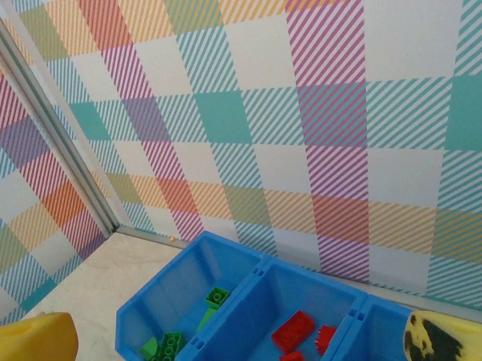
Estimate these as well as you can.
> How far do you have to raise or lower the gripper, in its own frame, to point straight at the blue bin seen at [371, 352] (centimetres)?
Move 30.4 centimetres down.
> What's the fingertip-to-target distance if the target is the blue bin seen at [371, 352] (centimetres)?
My estimate: 43.1 centimetres.
